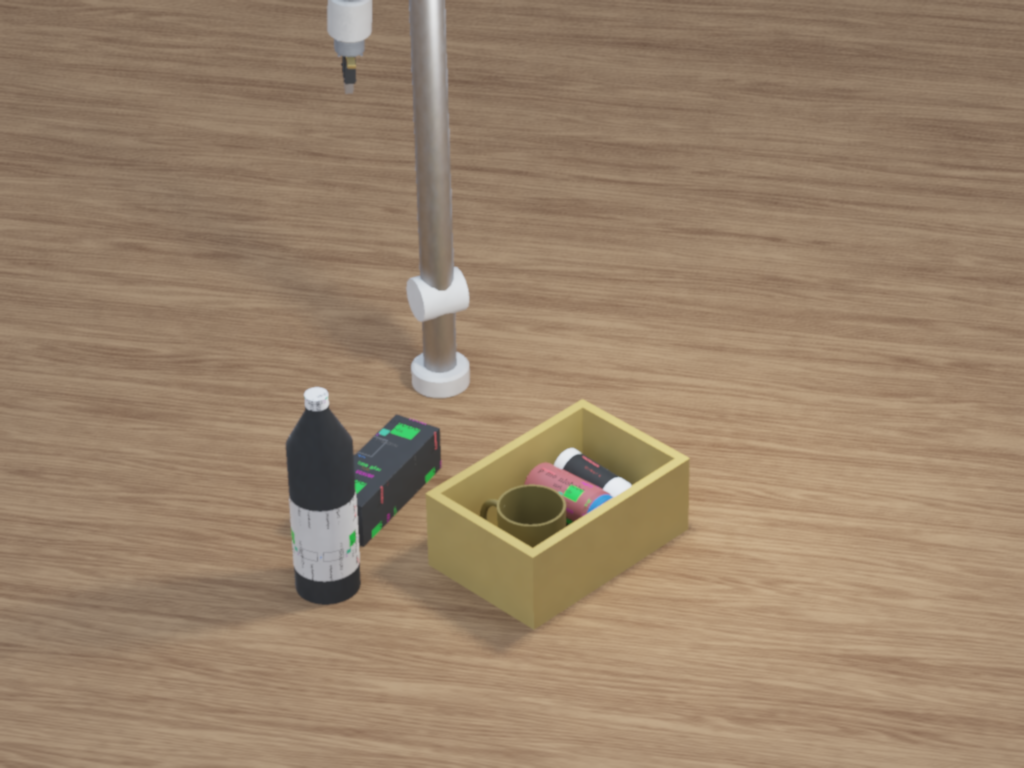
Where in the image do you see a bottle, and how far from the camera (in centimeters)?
[323,504], 423.6 centimeters

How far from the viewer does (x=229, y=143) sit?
5320mm

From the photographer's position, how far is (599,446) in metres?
4.496

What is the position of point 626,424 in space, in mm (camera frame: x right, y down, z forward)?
(156, 55, 4450)

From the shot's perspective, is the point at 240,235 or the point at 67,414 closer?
the point at 67,414

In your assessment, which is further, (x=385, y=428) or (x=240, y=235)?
(x=240, y=235)

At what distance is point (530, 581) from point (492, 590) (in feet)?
0.295

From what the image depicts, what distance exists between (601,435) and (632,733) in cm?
52.6

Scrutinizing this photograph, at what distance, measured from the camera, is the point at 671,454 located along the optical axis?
4.392 m

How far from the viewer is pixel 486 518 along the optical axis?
14.360 ft

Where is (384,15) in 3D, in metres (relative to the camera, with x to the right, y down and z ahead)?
(-0.222, -0.641, 5.669)

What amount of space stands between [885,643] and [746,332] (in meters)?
0.740

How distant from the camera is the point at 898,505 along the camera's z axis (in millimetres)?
4488

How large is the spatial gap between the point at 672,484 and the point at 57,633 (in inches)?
33.10

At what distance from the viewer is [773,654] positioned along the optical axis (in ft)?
13.881

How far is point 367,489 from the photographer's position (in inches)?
174.12

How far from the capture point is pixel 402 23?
5.644 meters

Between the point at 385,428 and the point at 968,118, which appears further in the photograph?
the point at 968,118
